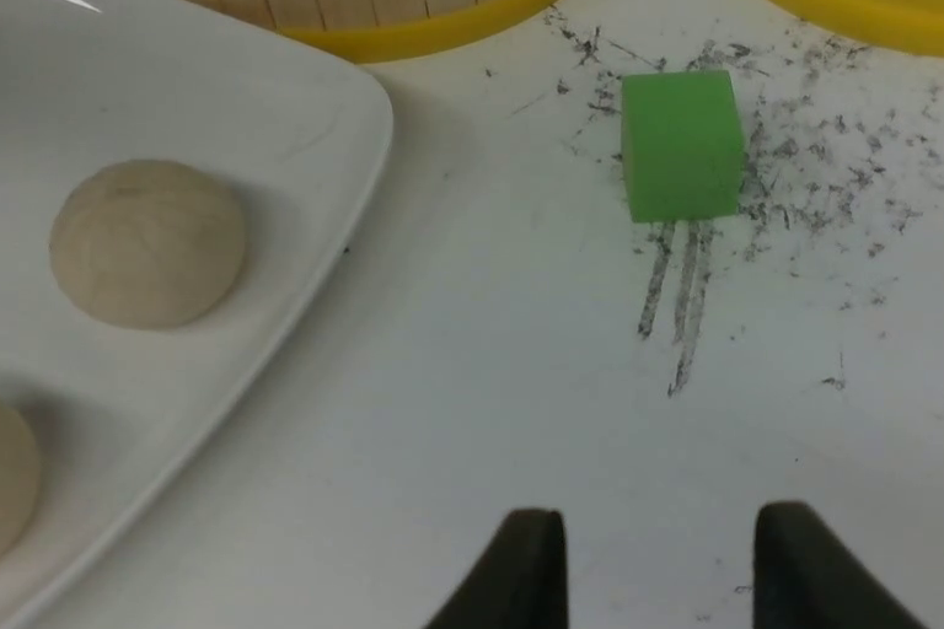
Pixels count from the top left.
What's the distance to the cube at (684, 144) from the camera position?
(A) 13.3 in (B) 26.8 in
A

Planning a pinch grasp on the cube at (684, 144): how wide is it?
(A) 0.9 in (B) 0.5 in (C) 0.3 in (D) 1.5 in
D

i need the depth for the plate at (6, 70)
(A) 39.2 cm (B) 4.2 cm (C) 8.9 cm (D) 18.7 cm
A

